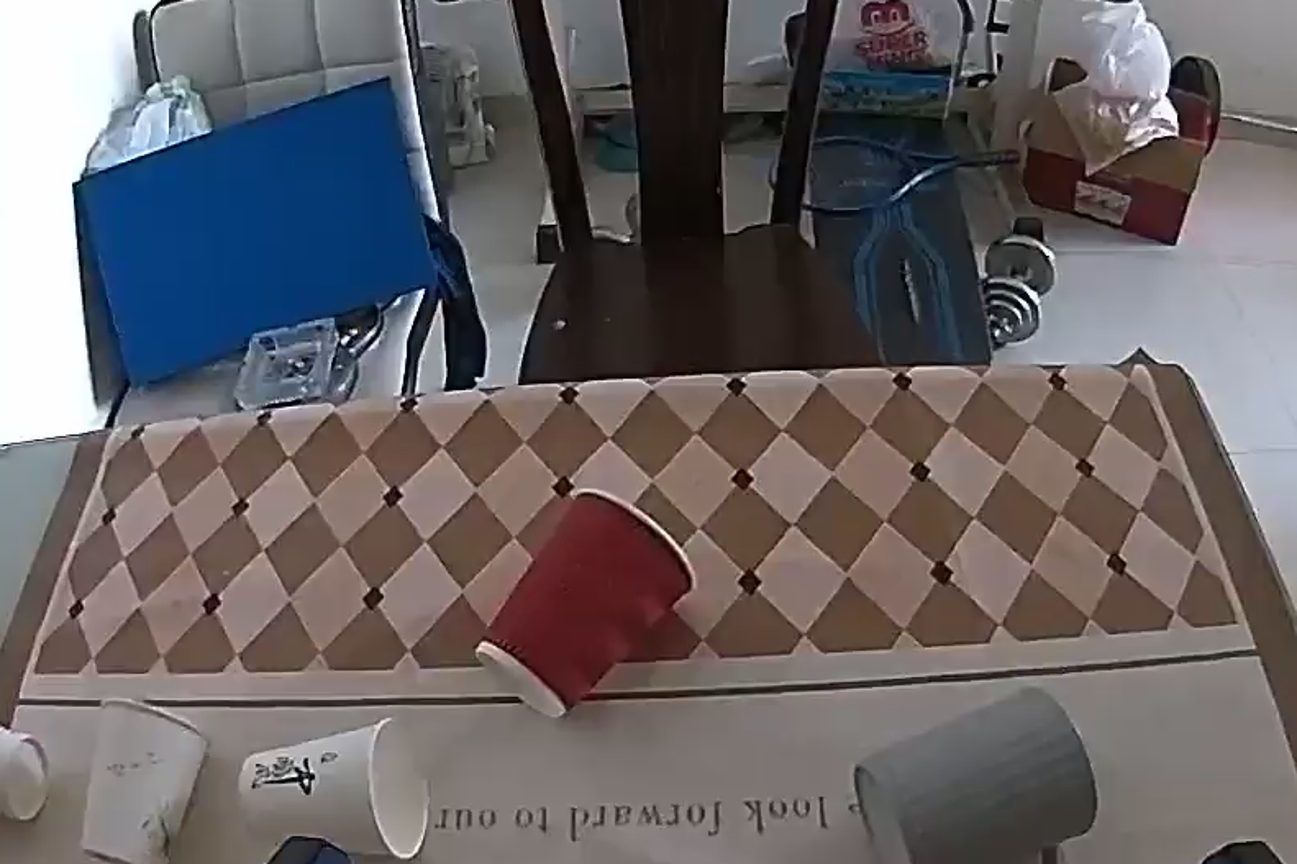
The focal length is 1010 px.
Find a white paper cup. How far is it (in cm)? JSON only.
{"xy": [146, 751], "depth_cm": 48.8}
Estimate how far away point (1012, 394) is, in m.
0.747
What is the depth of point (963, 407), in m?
0.738
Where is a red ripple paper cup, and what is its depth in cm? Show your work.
Pixel: (602, 581)
Opposite edges: (516, 695), (649, 518)
Span in the image = √((649 − 516)² + (695 − 518)²) = 221 px
Actual span ≈ 12.4 cm
Distance = focal length × actual span ÷ span in the image = 1010 × 12.4 ÷ 221 = 56.7 cm
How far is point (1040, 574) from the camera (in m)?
0.648
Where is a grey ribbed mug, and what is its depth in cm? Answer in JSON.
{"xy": [994, 789], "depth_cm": 47.6}
